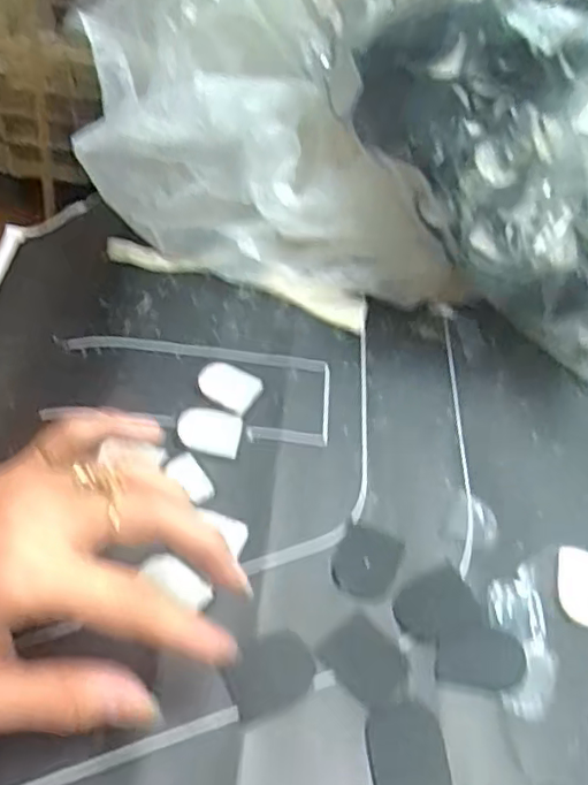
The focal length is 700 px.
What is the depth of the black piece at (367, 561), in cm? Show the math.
Edge pixels: (380, 529), (351, 596)
Real span ≈ 3.2 cm
Apparent span = √((380 - 351)² + (596 - 529)²) = 73 px
Depth = focal length × real span / apparent span = 700 × 3.2 / 73 = 30.7 cm
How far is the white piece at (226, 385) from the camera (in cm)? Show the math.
Edge pixels: (200, 370), (256, 400)
Real span ≈ 3.3 cm
Apparent span = √((256 - 200)² + (400 - 370)²) = 64 px
Depth = focal length × real span / apparent span = 700 × 3.3 / 64 = 36.1 cm
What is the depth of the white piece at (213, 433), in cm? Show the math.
Edge pixels: (176, 424), (241, 439)
Real span ≈ 3.3 cm
Apparent span = √((241 - 176)² + (439 - 424)²) = 67 px
Depth = focal length × real span / apparent span = 700 × 3.3 / 67 = 34.5 cm
